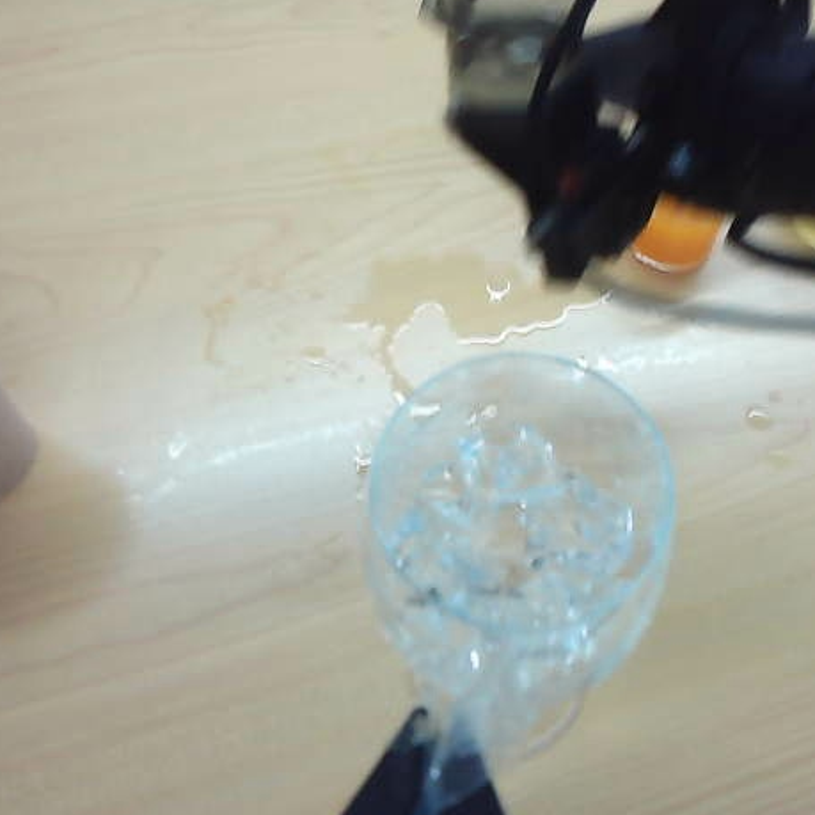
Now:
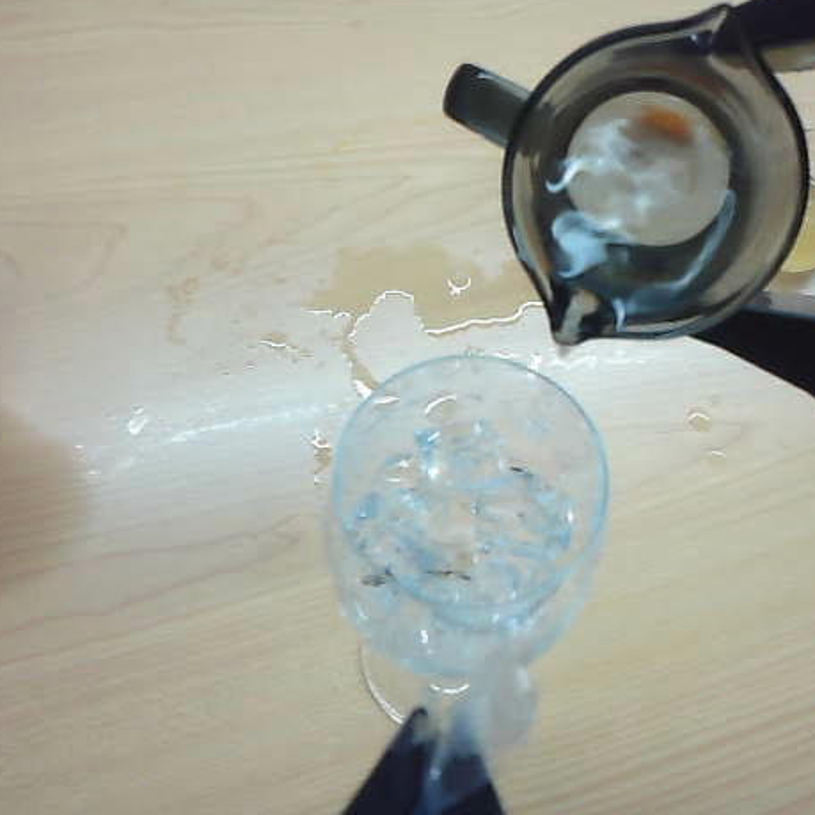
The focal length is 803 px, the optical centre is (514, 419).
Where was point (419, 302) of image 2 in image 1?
[459, 310]
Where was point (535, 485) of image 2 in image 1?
[588, 492]
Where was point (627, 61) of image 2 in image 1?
moved
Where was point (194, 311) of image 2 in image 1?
[231, 330]
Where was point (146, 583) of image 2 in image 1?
[191, 608]
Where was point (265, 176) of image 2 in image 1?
[298, 192]
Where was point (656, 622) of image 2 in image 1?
[724, 633]
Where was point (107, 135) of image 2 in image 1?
[140, 161]
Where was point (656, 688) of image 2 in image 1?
[728, 704]
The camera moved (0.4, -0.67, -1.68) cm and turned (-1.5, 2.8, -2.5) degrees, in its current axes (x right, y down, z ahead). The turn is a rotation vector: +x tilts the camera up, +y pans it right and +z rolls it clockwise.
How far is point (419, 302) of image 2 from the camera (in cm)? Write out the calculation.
Same point in image 1: (459, 310)
Lens distortion: small
Corrected for the turn = (459, 310) rotated by (1.5, -2.8, 2.5) degrees = (424, 285)
Parallax in y = 285 − 302 = -17 px
Pixels from centre = 285 − 419 = -134 px
Depth = (focal length × move down − pixels from centre × move ahead) ÷ parallax = (803 × (-0.67) − (-134) × (-1.68)) ÷ (-17) = (-538.01 − 225.12) ÷ (-17) = -763.13 ÷ (-17) = 44.9 cm
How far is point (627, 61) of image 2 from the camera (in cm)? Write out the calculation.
Same point in image 1: it moved, so can't triangulate
Estimated depth ≈ 15.7 cm
